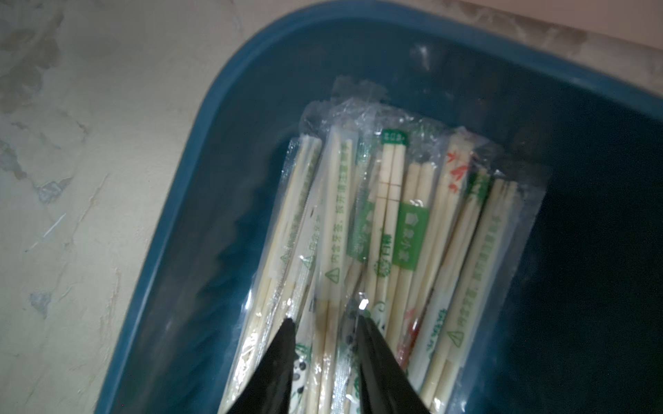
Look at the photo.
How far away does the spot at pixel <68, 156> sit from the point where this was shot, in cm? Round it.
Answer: around 16cm
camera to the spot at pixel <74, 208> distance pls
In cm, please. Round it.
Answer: around 16cm
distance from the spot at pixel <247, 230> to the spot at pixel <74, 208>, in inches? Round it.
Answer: around 5in
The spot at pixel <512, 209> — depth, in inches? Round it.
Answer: around 4in
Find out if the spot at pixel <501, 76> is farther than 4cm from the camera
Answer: yes
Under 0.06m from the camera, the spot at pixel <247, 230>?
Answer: no
